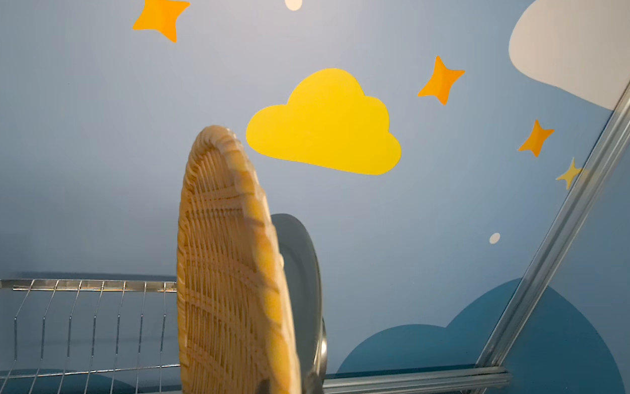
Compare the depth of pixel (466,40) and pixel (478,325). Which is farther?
Pixel (478,325).
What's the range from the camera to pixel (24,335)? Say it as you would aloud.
Forty-four centimetres.
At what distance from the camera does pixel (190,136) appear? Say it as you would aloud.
Forty-three centimetres.
